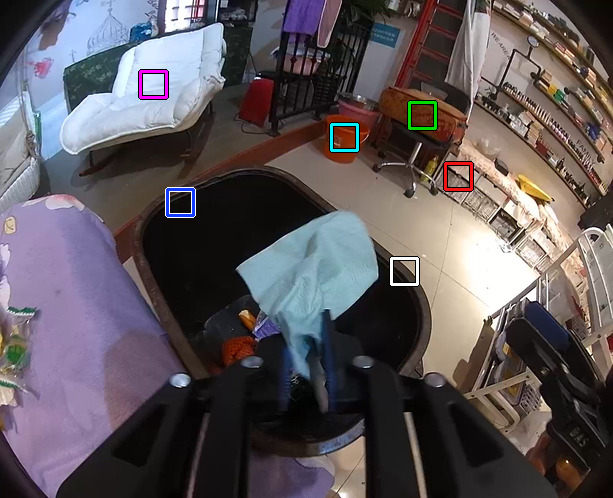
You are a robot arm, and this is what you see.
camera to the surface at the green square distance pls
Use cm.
~102.2 cm
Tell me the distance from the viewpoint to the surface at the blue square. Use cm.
~23.9 cm
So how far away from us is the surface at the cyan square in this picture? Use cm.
~130.2 cm
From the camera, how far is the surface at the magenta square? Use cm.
~90.4 cm
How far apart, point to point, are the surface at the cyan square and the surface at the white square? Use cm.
~132.1 cm
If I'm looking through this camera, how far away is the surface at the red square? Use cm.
~138.3 cm
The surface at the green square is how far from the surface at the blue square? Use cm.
~132.3 cm
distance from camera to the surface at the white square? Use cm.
~22.1 cm
